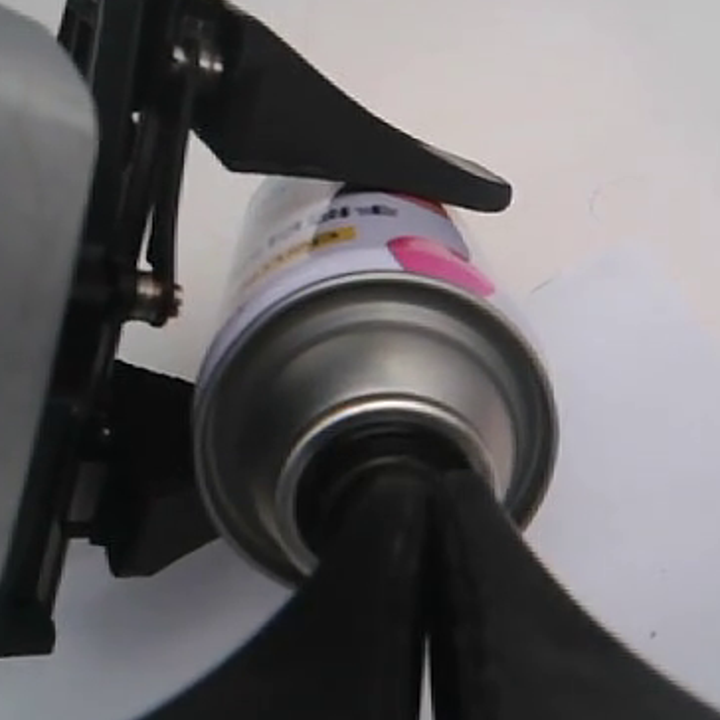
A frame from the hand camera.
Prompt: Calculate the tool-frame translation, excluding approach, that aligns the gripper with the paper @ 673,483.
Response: 6.9 cm right / 5.7 cm down

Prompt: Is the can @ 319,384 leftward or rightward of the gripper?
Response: left

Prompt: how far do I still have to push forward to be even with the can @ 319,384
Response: 3.1 cm

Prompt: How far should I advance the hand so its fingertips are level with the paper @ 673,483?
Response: 12.6 cm

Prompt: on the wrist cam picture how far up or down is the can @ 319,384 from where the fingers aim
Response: 1.4 cm up

